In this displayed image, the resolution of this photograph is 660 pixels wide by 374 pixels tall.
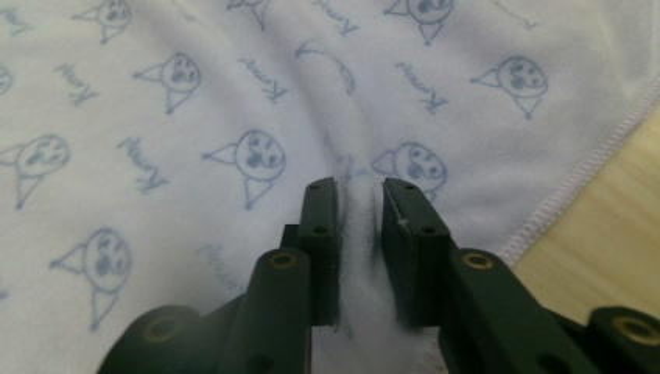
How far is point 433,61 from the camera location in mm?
134

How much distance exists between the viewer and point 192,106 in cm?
13.2

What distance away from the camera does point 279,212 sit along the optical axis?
108 mm

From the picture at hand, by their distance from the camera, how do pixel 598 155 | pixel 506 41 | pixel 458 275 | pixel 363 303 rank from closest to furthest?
pixel 458 275
pixel 363 303
pixel 598 155
pixel 506 41

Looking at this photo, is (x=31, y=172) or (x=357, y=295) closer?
(x=357, y=295)

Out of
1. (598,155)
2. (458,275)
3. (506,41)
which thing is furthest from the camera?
(506,41)

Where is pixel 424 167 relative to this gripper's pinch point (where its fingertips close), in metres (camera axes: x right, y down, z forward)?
(0.022, -0.013, -0.002)

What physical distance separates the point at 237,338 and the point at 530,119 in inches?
4.52

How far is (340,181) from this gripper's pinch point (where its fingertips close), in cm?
1.1

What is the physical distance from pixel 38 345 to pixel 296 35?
134mm

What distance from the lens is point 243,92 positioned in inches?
5.13

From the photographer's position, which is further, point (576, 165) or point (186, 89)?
point (186, 89)

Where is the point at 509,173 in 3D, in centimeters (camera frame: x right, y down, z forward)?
(5.6, -0.4, 10.5)

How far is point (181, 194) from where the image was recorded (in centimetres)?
11.3

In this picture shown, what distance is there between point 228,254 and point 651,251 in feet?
0.47

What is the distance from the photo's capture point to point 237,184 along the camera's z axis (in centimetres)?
11.4

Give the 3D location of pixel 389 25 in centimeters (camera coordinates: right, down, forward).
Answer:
(2.6, -6.9, 14.5)

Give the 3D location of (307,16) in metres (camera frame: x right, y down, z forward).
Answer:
(-0.010, -0.074, 0.147)

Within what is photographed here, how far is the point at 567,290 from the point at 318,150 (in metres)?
0.10

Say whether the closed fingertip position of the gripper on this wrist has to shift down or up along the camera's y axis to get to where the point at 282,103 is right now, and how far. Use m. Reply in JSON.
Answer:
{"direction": "up", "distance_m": 0.038}

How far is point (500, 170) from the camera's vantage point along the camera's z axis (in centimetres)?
10.6

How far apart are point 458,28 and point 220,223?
12.0 cm

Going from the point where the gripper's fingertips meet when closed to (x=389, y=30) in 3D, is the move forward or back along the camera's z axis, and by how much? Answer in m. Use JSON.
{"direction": "forward", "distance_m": 0.032}

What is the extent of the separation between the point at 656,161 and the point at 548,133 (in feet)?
0.17

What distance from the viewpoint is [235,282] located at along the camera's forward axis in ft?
0.32

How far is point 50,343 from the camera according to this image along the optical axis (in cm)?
9.4

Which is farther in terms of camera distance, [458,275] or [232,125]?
[232,125]
